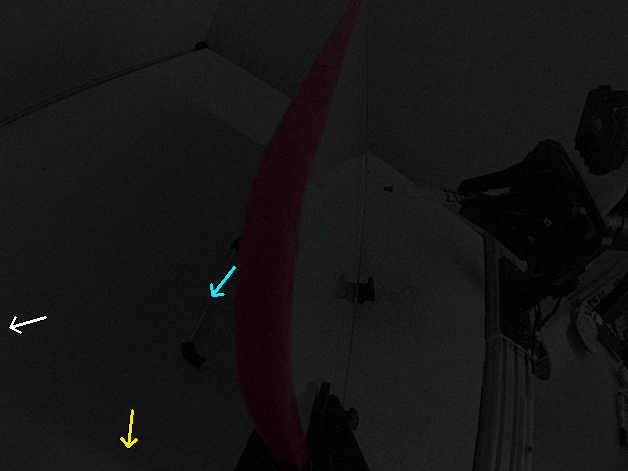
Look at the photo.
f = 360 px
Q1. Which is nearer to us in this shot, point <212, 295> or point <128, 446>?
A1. Point <128, 446>

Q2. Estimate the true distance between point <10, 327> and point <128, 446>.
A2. ~14.0 cm

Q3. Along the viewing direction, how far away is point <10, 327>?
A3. ~22.0 cm

